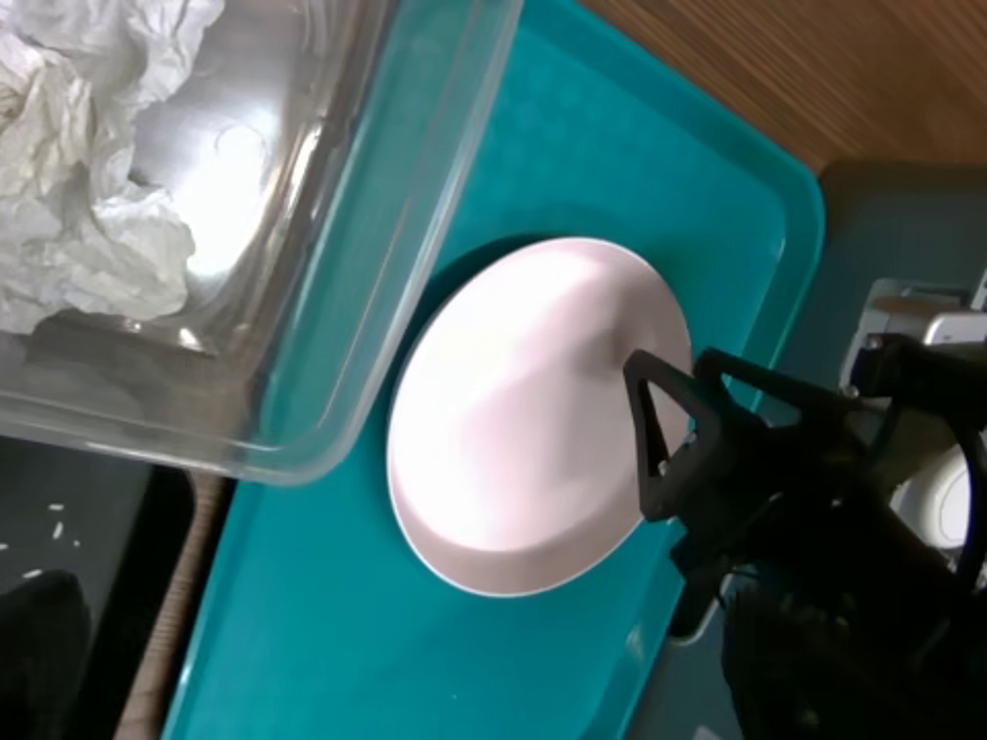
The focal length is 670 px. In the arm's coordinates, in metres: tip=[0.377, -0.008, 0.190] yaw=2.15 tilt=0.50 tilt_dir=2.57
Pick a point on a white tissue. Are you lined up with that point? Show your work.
White tissue: at (3, 85)
Where the gripper would land: (184, 341)
Offset right in the picture ~ -0.049 m
Offset up in the picture ~ 0.084 m
Picture right, in the arm's axes = (cos(yaw), sin(yaw)) = (cos(2.15), sin(2.15)) = (-0.547, 0.837)
Picture up, in the arm's axes = (-sin(yaw), cos(yaw)) = (-0.837, -0.547)
Move = offset right * picture right + offset up * picture up = -0.049 * (-0.547, 0.837) + 0.084 * (-0.837, -0.547) = (-0.044, -0.087) m
New position = tip + move = (0.377, -0.008) + (-0.044, -0.087) = (0.333, -0.095) m
Distance to move = sqrt((-0.044)**2 + (-0.087)**2) = 0.097 m
Lined up (within 0.02 m)? 0.097 >= 0.02, so no
